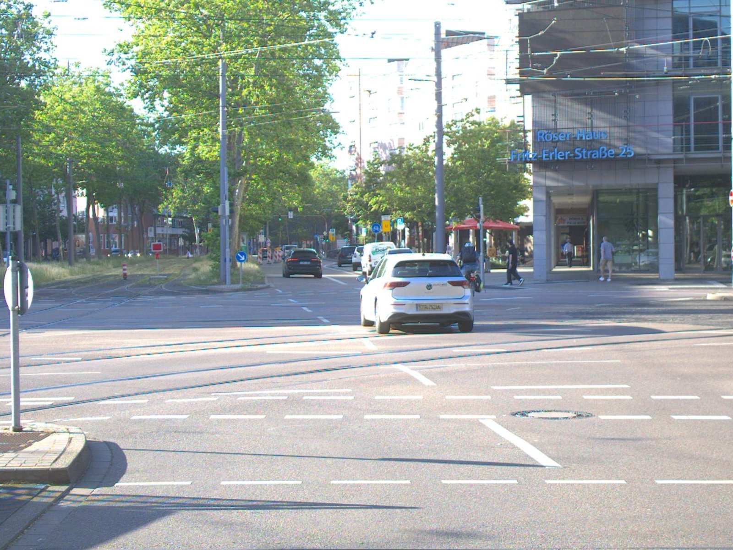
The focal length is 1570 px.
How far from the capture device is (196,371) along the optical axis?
20.3m

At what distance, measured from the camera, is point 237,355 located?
22283mm

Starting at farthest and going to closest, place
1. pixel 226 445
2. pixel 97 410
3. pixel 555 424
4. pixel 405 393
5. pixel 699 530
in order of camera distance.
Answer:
1. pixel 405 393
2. pixel 97 410
3. pixel 555 424
4. pixel 226 445
5. pixel 699 530

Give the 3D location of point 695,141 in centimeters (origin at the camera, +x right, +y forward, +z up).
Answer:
(1303, 6218, 524)

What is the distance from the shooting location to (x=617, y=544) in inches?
321

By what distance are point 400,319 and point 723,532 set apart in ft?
62.4

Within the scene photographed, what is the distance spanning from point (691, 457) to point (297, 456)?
2.93 meters

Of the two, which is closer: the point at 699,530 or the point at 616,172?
the point at 699,530

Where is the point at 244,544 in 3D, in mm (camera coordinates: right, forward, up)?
(-637, 8177, -1391)

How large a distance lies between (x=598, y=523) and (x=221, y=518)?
84.2 inches

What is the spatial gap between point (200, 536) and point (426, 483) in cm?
225

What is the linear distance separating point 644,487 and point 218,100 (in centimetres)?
6970

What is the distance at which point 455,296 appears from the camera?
2730 cm

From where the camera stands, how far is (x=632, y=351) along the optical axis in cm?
2249

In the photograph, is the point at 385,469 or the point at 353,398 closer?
the point at 385,469

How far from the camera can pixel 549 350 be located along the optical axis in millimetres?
23214

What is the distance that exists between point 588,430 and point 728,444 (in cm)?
145

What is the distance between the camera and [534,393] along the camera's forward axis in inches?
651

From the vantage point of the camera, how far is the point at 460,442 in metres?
12.5

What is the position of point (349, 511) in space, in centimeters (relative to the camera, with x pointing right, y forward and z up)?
(-10, 916, -137)

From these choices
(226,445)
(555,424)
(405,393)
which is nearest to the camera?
(226,445)

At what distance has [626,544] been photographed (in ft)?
26.7

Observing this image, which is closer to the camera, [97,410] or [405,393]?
[97,410]
